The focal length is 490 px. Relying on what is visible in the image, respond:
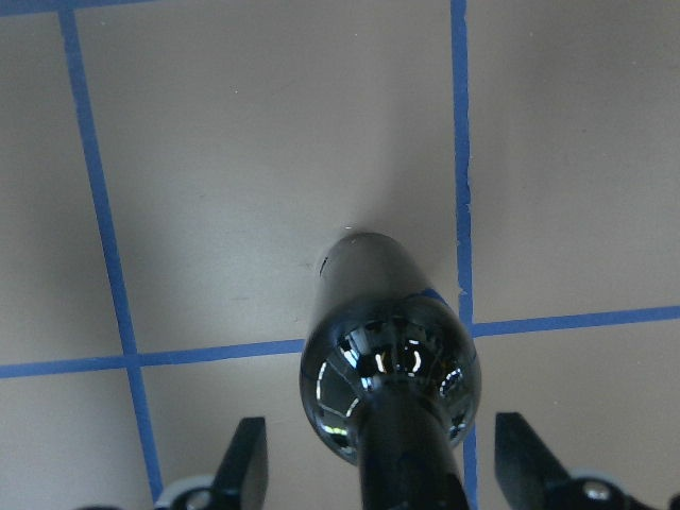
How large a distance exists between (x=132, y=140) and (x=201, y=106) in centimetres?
5.1

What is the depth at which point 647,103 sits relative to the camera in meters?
0.318

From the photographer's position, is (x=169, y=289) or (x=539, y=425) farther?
(x=539, y=425)

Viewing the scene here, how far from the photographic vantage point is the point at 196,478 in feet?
1.236

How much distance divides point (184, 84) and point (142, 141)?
0.046 meters

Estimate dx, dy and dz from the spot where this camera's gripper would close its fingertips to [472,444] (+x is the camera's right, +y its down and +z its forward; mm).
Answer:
(85, 86, 213)

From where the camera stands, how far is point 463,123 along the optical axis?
0.320 m

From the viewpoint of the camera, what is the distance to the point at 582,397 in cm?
36.5

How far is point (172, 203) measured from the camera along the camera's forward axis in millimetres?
329

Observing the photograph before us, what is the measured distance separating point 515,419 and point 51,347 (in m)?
0.333

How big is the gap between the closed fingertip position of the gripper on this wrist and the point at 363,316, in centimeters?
4.6

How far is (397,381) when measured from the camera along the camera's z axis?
0.563 feet

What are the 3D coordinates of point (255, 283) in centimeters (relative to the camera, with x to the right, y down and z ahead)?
(-6.3, 2.2, 34.2)

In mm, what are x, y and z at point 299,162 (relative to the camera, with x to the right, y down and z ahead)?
(-31, -59, 324)

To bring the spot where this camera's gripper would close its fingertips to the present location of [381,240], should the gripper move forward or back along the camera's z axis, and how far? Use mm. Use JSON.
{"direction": "forward", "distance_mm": 153}

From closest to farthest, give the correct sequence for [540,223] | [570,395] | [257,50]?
[257,50]
[540,223]
[570,395]

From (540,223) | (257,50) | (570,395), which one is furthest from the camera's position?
(570,395)

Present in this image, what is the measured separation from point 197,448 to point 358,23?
0.322 meters

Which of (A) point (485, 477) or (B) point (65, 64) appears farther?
(A) point (485, 477)

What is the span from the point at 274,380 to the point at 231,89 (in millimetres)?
204

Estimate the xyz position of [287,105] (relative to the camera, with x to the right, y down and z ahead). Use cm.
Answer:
(-3.8, -9.4, 31.6)

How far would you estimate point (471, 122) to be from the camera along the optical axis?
0.320 meters

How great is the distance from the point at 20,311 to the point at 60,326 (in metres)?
0.029

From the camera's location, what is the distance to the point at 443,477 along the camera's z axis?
0.125m

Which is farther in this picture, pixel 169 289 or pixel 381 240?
pixel 169 289

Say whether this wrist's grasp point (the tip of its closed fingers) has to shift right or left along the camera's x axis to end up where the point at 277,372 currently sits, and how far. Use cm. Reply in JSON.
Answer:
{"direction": "left", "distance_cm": 6.1}

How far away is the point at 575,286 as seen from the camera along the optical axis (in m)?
0.346
